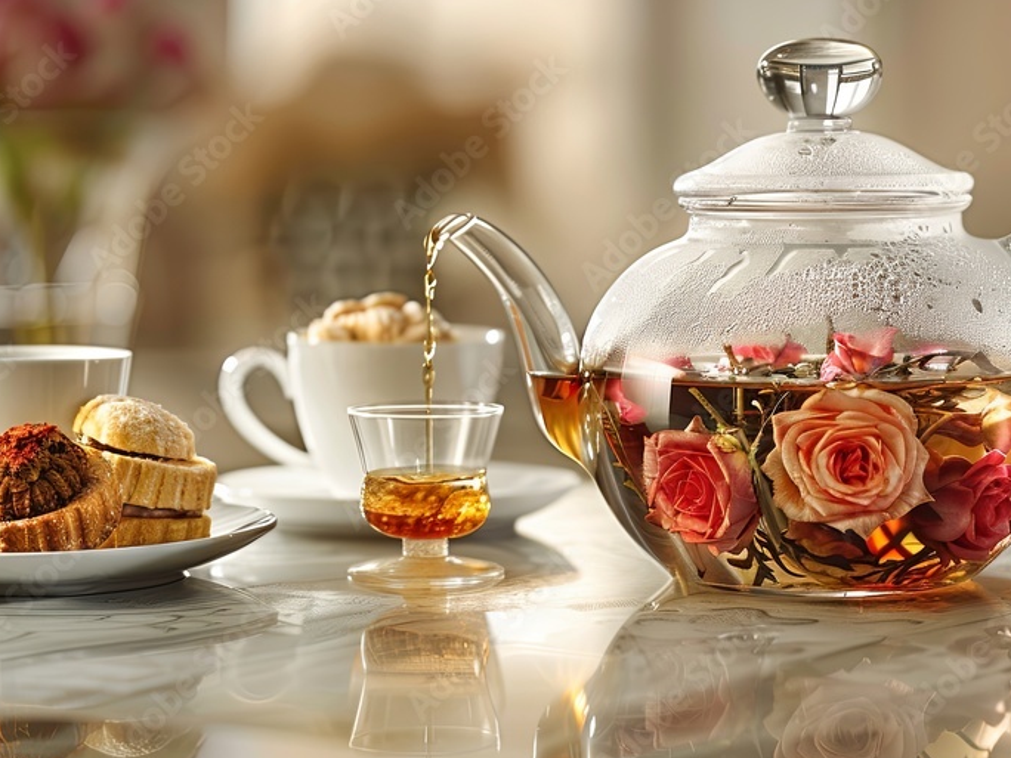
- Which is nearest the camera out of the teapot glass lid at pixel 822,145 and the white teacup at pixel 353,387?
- the teapot glass lid
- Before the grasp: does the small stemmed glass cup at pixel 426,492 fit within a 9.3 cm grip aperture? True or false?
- true
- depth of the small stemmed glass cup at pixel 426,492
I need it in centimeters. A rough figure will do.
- roughly 75 cm
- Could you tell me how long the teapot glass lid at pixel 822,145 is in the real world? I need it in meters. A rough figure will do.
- roughly 0.08 m
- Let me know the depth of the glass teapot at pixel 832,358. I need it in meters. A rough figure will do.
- roughly 0.68 m
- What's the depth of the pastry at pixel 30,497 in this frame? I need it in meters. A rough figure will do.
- roughly 0.71 m
